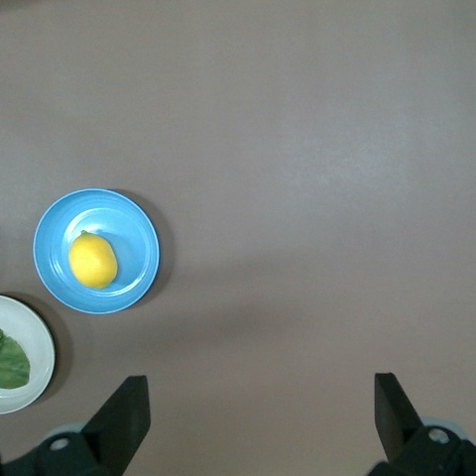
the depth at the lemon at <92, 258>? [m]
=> 0.562
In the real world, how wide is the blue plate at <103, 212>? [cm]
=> 19.7
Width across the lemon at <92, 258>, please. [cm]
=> 7.2
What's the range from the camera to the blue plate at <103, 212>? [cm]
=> 60.8
